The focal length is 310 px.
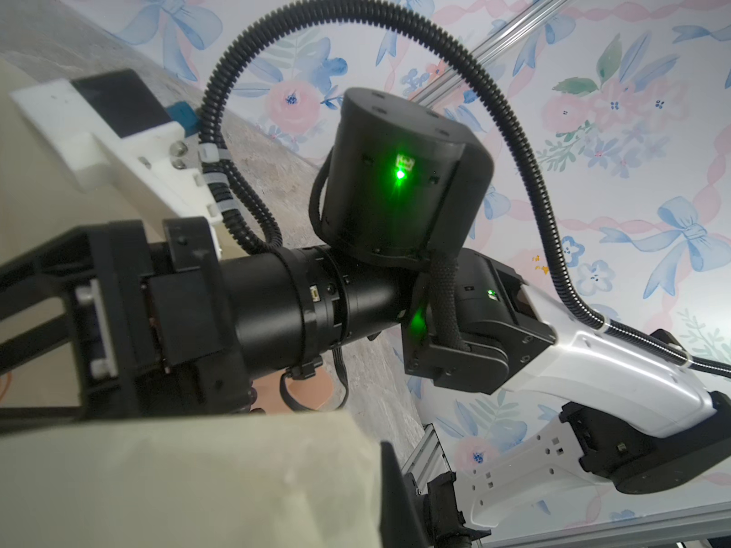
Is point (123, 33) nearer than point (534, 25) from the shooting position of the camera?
Yes

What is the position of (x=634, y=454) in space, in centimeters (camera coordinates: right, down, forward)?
(23.9, 15.0, 25.6)

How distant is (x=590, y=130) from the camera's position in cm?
66.1

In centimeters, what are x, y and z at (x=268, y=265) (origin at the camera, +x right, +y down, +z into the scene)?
(-4.4, -0.3, 14.4)

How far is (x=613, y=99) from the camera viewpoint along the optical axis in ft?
2.114

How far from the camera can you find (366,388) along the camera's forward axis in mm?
598

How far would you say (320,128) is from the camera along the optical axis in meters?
0.798

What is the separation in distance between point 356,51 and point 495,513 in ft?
2.584

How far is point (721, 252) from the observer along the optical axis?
1.782 feet

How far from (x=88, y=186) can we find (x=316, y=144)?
2.473 ft

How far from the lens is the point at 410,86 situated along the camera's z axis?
2.591 ft

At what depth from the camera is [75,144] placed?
0.128 metres

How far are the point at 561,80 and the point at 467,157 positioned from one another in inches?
31.18

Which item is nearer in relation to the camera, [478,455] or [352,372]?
[352,372]

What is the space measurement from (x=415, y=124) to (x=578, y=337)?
0.164 metres

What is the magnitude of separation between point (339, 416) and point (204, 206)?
0.439 ft

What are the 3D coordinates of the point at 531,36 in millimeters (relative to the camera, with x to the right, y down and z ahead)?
(399, -533, 731)

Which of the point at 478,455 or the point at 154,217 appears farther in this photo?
the point at 478,455

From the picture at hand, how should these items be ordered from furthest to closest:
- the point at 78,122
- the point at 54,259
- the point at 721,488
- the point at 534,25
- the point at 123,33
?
1. the point at 534,25
2. the point at 721,488
3. the point at 123,33
4. the point at 78,122
5. the point at 54,259

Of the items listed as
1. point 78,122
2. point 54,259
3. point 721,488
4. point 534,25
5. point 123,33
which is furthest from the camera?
point 534,25

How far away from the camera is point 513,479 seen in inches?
13.63

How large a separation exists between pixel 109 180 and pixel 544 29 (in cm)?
93.2

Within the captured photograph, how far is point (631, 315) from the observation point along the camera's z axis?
0.602 meters
